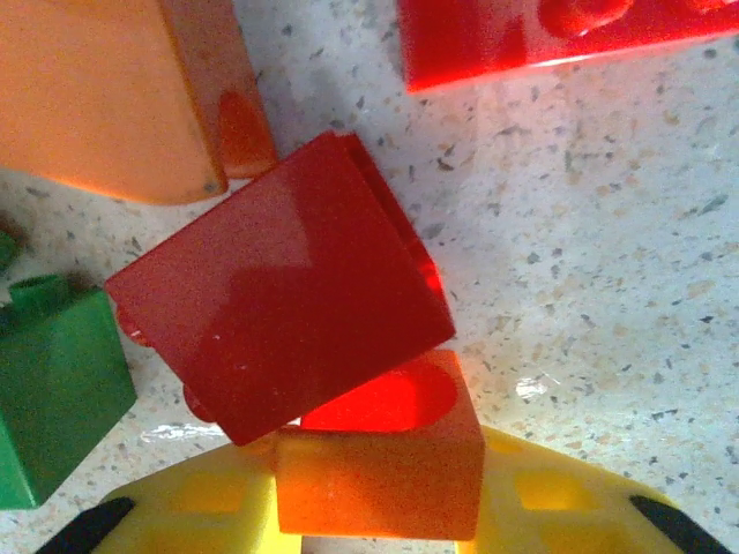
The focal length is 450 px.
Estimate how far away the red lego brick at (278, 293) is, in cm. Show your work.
Physical span ≈ 3.1 cm
Opposite edges: (223, 202), (341, 394)
Apparent span = √((341 - 223)² + (394 - 202)²) = 225 px
Distance = focal length · physical span / apparent span = 450 · 3.1 / 225 = 6.2 cm
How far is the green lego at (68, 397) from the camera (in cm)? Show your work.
Physical span ≈ 3.7 cm
Opposite edges: (68, 285), (68, 476)
Apparent span = 476 - 285 = 191 px
Distance = focal length · physical span / apparent span = 450 · 3.7 / 191 = 8.7 cm
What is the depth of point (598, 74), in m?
0.08
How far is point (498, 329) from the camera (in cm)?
9.4
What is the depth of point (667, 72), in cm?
7.7
